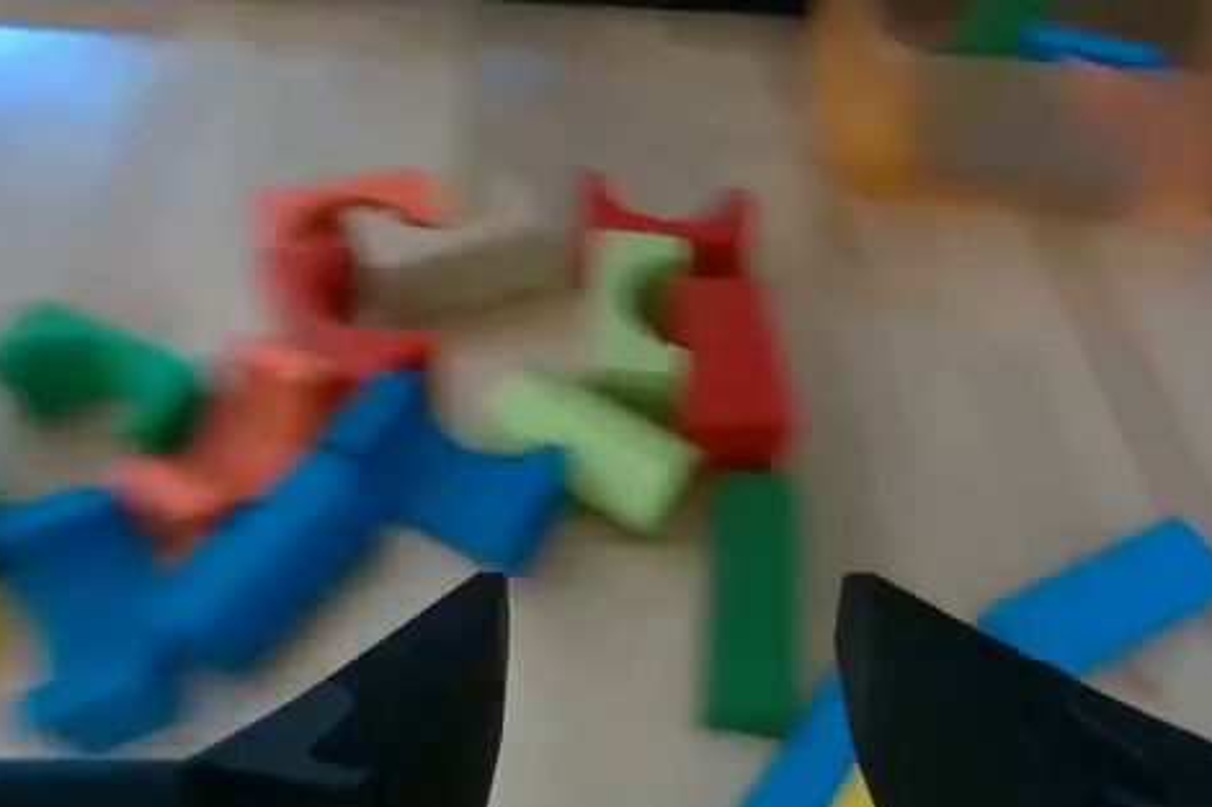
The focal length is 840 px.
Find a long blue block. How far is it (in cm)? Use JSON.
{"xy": [63, 550], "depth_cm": 21.3}
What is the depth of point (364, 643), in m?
0.229
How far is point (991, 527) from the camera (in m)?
0.262
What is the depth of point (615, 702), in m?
0.224
